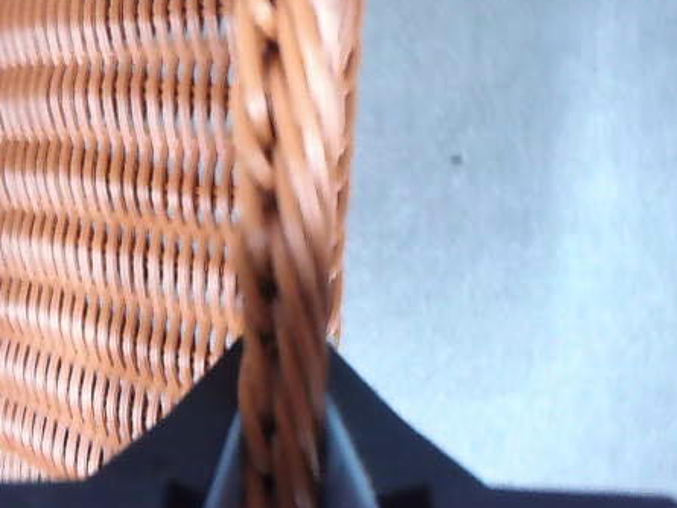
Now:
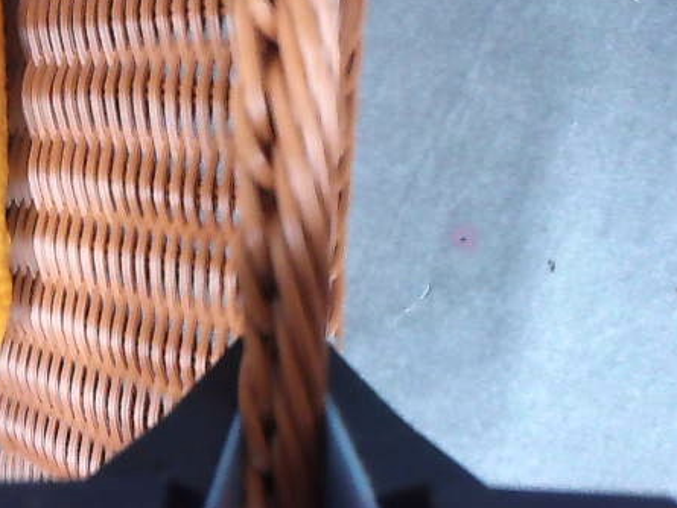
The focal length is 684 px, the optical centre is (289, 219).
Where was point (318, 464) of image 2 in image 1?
on the gripper
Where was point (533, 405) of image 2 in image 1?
[363, 286]
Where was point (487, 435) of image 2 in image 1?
hidden
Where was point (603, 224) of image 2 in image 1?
[379, 122]
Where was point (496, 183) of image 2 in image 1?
hidden
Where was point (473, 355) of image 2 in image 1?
hidden
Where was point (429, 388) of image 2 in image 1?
hidden
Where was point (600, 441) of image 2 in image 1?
[426, 303]
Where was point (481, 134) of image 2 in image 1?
hidden
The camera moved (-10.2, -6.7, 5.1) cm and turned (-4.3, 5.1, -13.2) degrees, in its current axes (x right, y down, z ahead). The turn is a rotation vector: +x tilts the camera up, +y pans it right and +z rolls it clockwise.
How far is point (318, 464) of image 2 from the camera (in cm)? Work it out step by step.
Match in image 1: it moves with the camera, so can't triangulate
Depth: about 9.6 cm
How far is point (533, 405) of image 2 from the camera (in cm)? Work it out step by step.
Match in image 1: (363, 286)
Lens distortion: small
Corrected for the turn = (363, 286) rotated by (4.3, -5.1, 13.2) degrees = (291, 243)
Shift in x = 291 - 533 = -242 px
Pixels from centre = 291 - 289 = 2 px
Depth = (focal length * move right - pixels from centre * move ahead) / shift = (684 * (-10.2) - 2 * 5.1) / (-242) = (-6976.8 - 10.2) / (-242) = -6987 / (-242) = 28.9 cm
